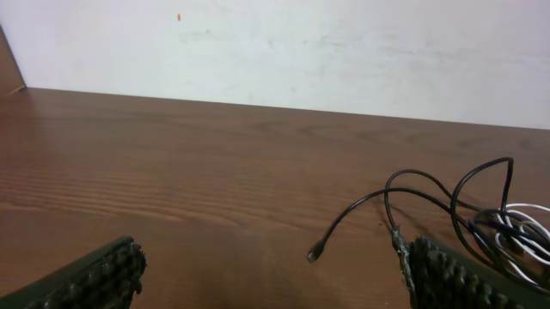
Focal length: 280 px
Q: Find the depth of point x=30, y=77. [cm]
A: 59.2 cm
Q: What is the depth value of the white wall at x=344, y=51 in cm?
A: 55.1 cm
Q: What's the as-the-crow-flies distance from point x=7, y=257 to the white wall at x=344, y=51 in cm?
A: 57.1 cm
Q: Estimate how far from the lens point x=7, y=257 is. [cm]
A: 26.4 cm
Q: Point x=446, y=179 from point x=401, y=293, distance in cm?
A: 23.9 cm
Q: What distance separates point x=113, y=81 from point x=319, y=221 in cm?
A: 53.2 cm
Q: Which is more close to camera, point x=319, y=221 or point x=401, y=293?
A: point x=401, y=293
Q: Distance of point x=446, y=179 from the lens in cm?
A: 43.1 cm
